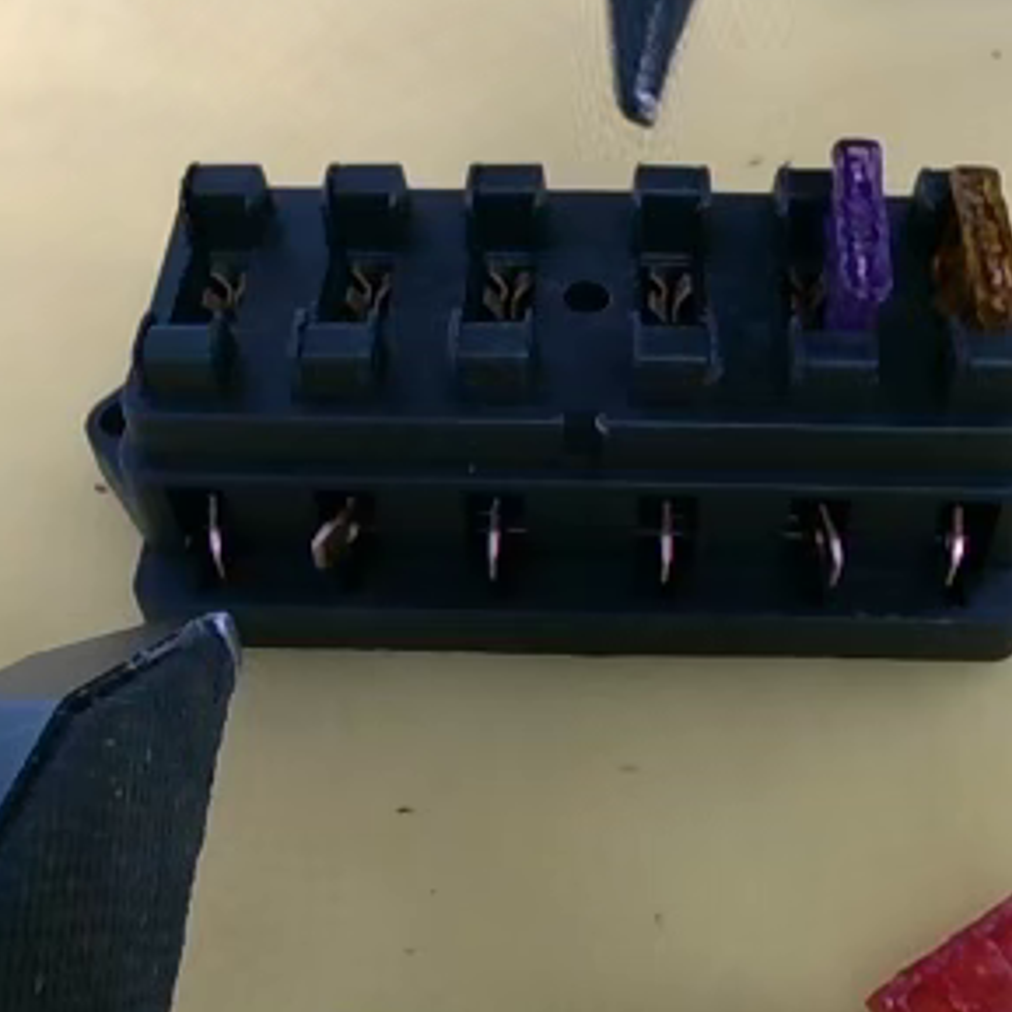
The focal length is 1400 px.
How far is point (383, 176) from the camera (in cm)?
15.3
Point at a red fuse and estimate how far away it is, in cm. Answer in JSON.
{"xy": [1003, 992], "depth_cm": 12.5}
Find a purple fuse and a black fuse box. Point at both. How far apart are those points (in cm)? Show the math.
Purple fuse: at (856, 204), depth ≈ 14.1 cm
Black fuse box: at (495, 414), depth ≈ 14.0 cm
Offset across the image ≈ 4.2 cm
Depth offset = 14.1 - 14.0 = 0.1 cm
Distance = sqrt(offset across the image^2 + depth offset^2) = sqrt(4.2^2 + 0.1^2) = 4.2 cm
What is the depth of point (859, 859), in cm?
13.8
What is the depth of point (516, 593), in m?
0.150
